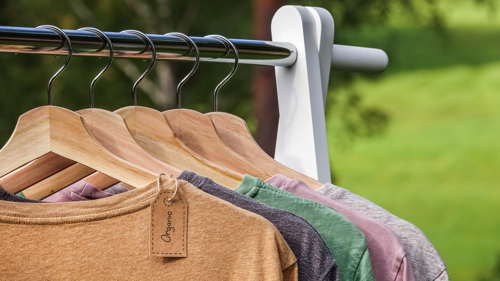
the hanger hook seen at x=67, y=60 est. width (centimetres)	4.8
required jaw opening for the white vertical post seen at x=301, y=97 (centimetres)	5.6
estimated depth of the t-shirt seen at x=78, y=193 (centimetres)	83.0
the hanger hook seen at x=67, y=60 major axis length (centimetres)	8.0
